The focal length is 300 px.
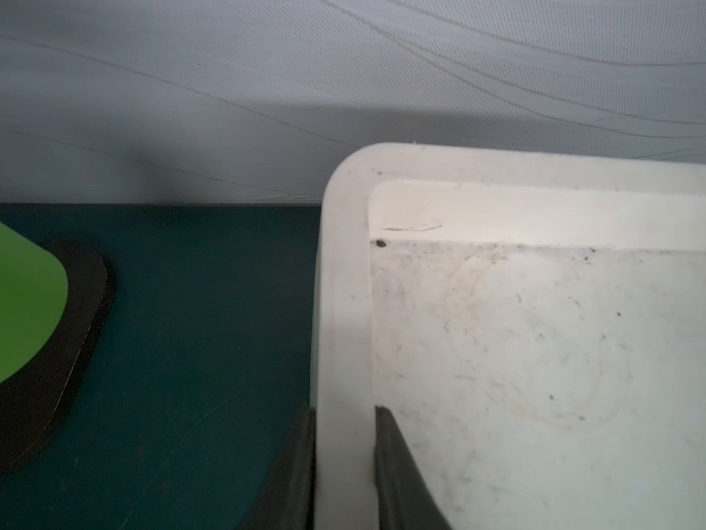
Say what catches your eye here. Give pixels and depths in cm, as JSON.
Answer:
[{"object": "drawer", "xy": [343, 297], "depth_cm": 9.6}]

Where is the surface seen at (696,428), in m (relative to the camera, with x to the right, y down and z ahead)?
(0.144, 0.064, 0.129)

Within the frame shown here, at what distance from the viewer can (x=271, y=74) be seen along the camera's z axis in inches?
10.51

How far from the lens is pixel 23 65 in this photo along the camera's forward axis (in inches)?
9.48

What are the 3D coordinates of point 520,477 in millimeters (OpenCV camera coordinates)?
(62, 74, 114)

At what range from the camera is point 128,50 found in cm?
23.7

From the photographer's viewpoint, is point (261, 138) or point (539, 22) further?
point (261, 138)

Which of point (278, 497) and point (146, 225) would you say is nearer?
point (278, 497)

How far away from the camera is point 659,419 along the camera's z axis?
0.13 m

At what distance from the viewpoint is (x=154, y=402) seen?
30.2 cm

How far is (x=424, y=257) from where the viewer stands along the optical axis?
0.14 m

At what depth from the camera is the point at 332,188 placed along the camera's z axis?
4.28 inches

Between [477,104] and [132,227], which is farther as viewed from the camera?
[132,227]

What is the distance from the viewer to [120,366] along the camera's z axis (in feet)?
1.02

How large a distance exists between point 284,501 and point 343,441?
22 millimetres

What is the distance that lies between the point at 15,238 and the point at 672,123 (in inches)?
23.81

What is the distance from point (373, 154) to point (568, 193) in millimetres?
79

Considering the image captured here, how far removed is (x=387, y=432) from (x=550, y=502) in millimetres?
81
